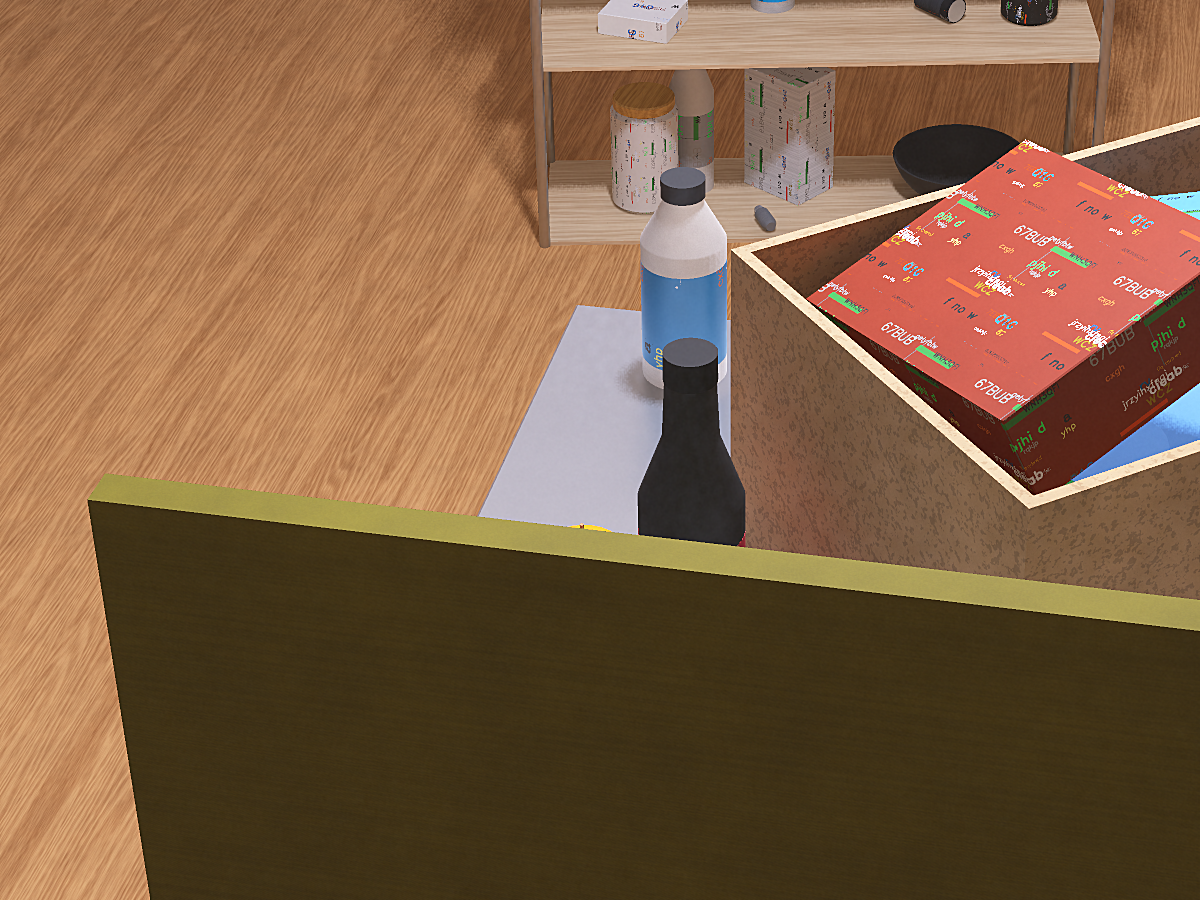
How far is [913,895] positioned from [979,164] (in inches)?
99.99

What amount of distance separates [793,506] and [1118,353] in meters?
0.25

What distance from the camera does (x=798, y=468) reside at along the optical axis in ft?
5.19

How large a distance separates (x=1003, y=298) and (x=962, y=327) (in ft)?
0.09

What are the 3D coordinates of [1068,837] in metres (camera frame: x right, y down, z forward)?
(0.192, 0.159, 1.125)

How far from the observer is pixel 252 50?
4007mm

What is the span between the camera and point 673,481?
149.3 centimetres

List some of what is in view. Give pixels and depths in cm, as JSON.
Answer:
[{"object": "bottle", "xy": [682, 272], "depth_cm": 181.5}]

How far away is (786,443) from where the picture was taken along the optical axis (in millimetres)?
1588

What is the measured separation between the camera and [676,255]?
180.9 cm

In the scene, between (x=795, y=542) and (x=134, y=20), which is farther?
(x=134, y=20)

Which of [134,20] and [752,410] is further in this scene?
[134,20]

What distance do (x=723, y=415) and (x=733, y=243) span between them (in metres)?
1.67

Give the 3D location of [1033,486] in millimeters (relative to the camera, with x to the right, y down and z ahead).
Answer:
(228, 19, 1442)

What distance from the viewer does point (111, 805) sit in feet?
8.59

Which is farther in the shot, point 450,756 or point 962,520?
point 962,520

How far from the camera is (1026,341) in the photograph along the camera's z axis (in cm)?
146.0

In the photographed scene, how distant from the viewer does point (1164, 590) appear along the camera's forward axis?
1440 mm
